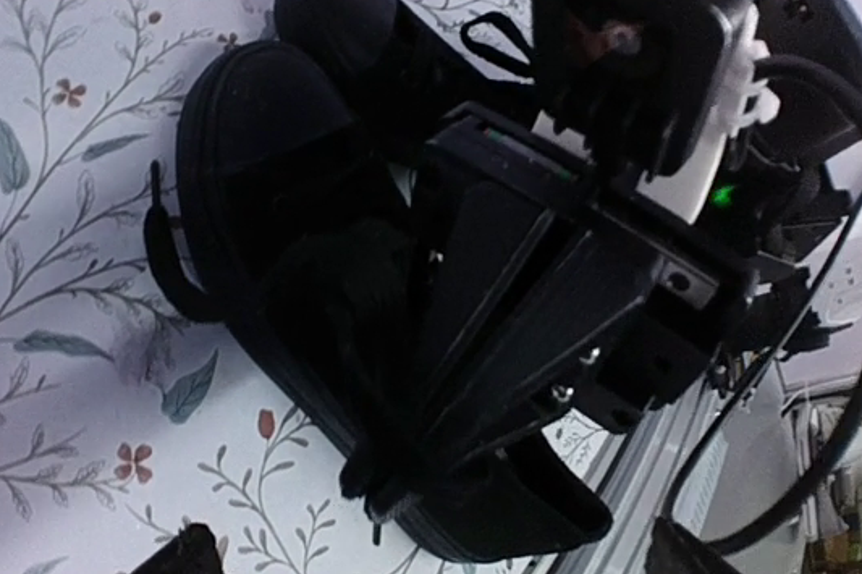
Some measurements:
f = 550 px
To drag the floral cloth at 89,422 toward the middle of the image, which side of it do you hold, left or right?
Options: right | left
right
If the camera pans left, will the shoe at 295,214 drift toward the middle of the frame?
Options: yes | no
yes
